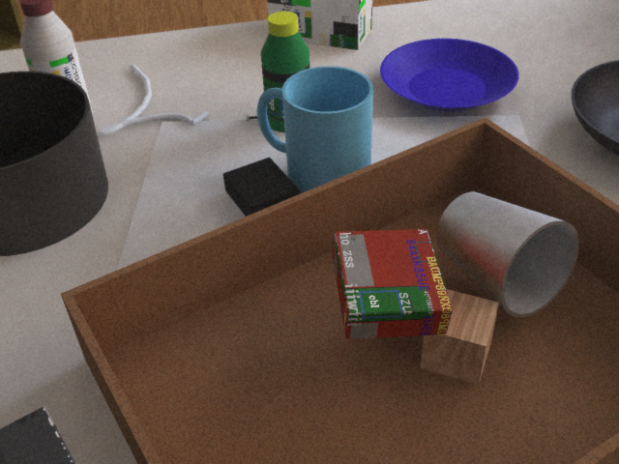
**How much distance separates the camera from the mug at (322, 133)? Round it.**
66 cm, roughly.

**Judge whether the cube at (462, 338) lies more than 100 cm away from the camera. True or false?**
False.

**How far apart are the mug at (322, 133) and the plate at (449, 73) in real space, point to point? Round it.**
approx 29 cm

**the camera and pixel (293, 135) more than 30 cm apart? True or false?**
True.

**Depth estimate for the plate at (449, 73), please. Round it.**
I'd say 88 cm.

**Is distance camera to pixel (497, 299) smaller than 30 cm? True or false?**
False.

